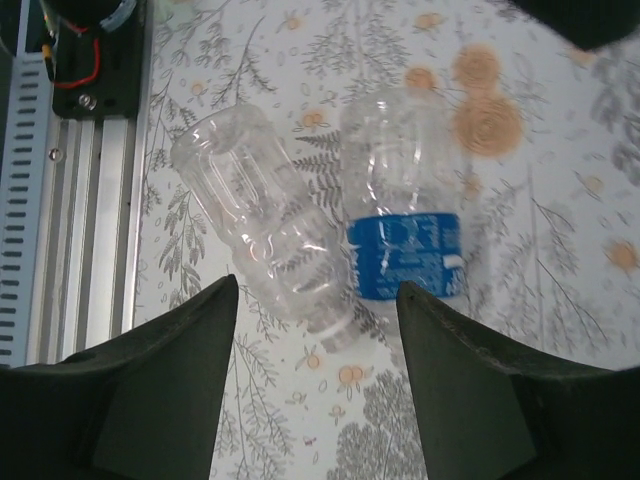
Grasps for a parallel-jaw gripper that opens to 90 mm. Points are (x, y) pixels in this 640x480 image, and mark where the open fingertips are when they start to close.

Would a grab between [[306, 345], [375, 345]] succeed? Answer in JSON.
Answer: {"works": true}

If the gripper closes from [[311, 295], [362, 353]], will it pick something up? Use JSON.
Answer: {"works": true}

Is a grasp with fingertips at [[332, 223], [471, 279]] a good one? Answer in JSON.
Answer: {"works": true}

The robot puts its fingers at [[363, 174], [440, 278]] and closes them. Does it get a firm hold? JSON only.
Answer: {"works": false, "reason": "too_narrow"}

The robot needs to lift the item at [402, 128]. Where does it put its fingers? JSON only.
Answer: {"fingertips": [[336, 232], [467, 214]]}

